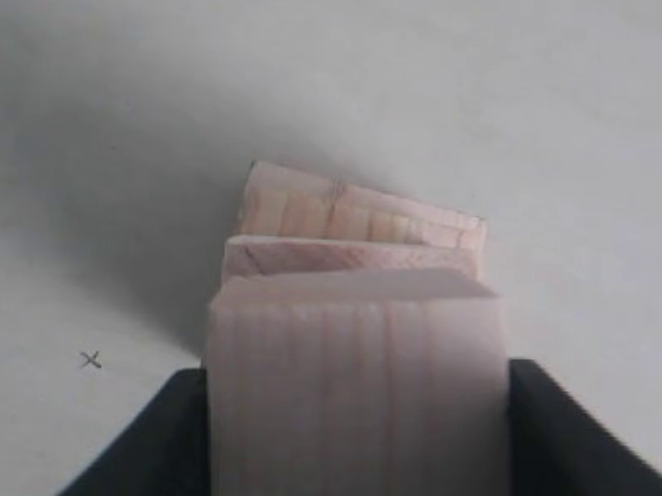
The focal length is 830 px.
Would you say pixel (431,5) lies more than 20 centimetres from where the camera is?
A) No
B) Yes
=> B
In terms of depth, which comes first from the camera: pixel (189,253) or pixel (370,312)?
A) pixel (189,253)
B) pixel (370,312)
=> B
Which sits closer to the camera, pixel (306,407) or pixel (575,135), in this frame?
A) pixel (306,407)
B) pixel (575,135)
=> A
